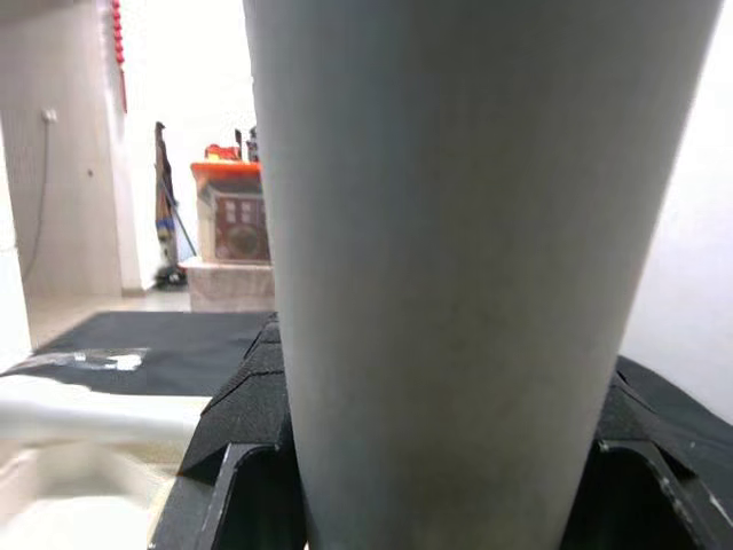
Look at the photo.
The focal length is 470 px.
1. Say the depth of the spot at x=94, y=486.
340 mm
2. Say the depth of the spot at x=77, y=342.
711 mm
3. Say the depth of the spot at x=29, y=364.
606 mm
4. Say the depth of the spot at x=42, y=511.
329 mm
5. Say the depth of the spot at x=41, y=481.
338 mm
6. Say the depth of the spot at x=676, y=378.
603 mm
